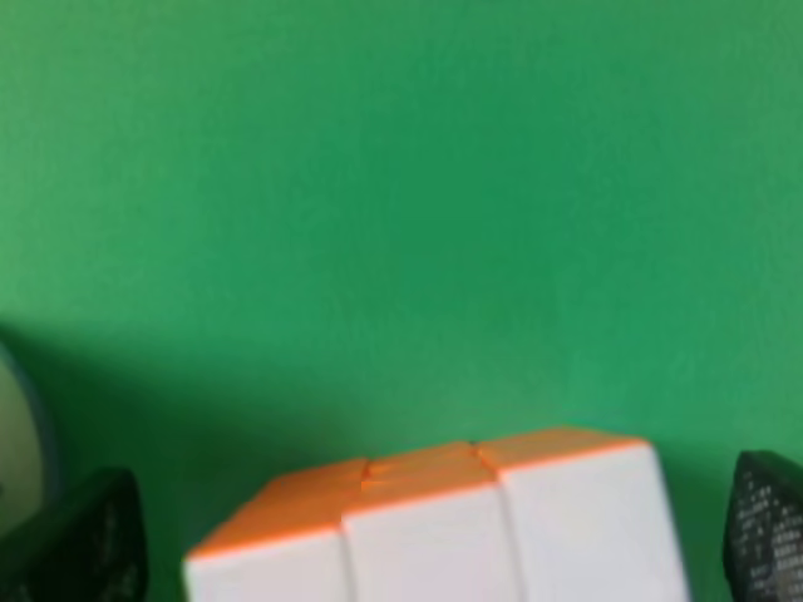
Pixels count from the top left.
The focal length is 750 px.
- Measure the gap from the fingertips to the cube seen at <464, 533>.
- 0.026 m
